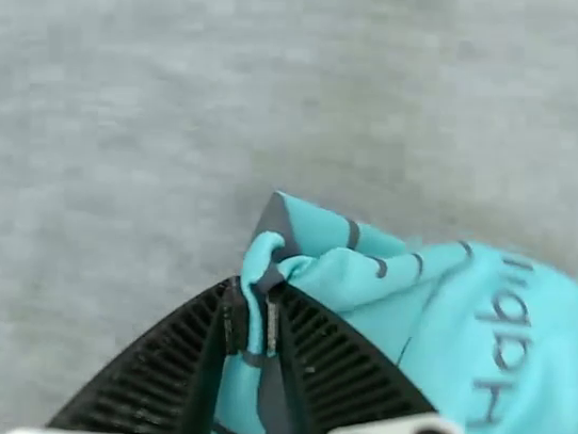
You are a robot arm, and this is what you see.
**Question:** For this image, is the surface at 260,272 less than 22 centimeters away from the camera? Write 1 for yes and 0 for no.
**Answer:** 1

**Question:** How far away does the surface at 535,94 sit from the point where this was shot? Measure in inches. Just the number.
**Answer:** 8.8

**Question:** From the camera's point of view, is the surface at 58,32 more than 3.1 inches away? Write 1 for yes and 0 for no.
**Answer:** 1

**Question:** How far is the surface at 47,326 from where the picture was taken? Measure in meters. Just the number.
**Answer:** 0.152

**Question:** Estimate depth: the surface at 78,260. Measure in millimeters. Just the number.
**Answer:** 155

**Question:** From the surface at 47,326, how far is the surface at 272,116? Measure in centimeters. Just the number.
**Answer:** 10.3

